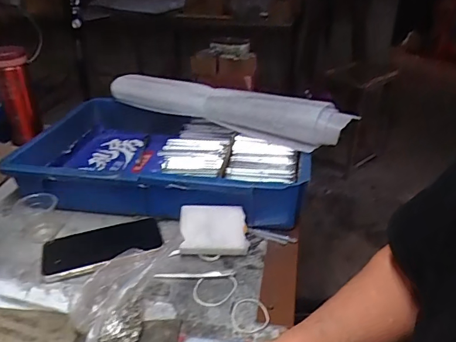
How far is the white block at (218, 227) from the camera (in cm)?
52.6
